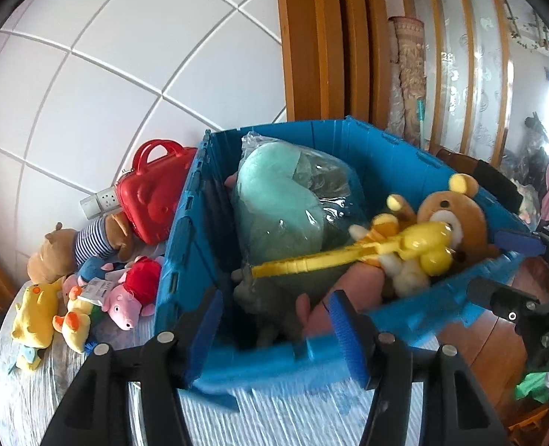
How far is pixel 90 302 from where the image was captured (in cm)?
37.8

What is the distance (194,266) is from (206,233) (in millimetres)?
68

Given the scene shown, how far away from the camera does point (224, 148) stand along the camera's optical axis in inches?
22.69

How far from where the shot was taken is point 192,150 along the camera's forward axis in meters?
0.658

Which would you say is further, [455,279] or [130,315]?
[130,315]

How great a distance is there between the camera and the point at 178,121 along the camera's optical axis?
0.688 meters

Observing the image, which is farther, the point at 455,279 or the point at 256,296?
the point at 256,296

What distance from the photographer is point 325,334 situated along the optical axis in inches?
4.75

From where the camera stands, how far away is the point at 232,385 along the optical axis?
0.109 m

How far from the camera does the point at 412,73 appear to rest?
0.805 m

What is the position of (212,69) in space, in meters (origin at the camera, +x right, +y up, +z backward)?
(-0.211, 0.530, -0.638)

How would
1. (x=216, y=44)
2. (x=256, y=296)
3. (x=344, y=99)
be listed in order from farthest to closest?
(x=344, y=99), (x=216, y=44), (x=256, y=296)

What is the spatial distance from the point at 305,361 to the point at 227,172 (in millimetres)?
549

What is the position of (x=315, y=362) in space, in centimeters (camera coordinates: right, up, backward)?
(2.4, -8.0, -11.3)

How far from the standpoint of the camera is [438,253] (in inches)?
6.89

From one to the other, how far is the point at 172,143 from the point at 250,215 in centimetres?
49.6

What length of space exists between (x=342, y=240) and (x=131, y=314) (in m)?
0.457

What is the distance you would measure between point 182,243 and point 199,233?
1.65 inches

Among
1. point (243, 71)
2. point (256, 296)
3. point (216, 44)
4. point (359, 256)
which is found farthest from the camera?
point (243, 71)

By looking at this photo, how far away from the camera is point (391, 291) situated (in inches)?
8.08

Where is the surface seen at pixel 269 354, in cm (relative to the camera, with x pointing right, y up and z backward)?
(-0.3, -7.3, -11.3)

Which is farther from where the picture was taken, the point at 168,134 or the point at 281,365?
the point at 168,134

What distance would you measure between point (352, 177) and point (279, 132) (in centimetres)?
28.4
